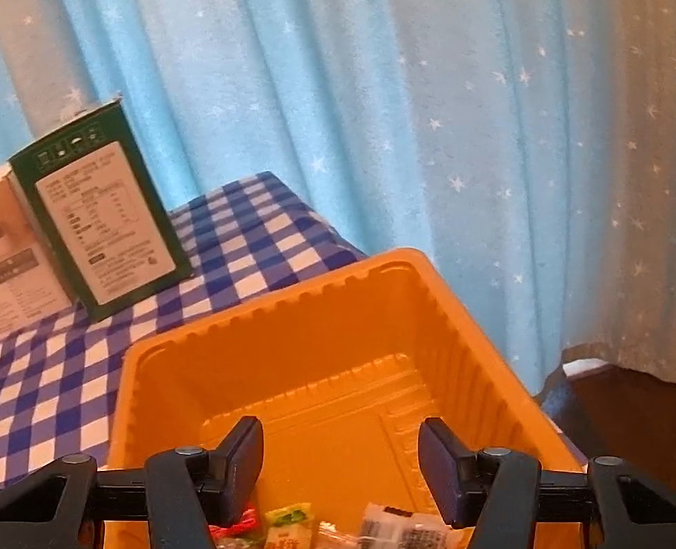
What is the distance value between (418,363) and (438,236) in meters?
0.605

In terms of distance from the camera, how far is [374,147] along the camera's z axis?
831 millimetres

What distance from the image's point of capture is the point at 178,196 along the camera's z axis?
806mm

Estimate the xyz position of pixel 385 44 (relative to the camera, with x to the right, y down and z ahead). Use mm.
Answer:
(73, -359, 742)

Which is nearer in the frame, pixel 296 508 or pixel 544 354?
pixel 296 508

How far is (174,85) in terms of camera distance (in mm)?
713

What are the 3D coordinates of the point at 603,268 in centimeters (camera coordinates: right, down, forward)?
(60.1, -2.0, 106.1)

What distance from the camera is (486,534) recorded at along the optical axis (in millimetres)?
64

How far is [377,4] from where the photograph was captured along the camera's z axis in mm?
707

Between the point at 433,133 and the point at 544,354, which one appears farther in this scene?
the point at 544,354

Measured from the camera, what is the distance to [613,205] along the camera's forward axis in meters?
0.976

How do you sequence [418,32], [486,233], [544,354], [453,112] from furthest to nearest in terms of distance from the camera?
[544,354] → [486,233] → [453,112] → [418,32]

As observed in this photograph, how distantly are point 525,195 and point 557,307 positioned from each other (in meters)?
0.327

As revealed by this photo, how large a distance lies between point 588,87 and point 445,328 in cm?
76.9

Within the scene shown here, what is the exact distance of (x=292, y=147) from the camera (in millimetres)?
824

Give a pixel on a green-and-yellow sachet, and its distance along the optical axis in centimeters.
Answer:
(287, 530), 24.6 centimeters

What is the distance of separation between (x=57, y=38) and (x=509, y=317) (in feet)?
3.122

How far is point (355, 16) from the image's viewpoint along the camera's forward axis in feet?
2.331
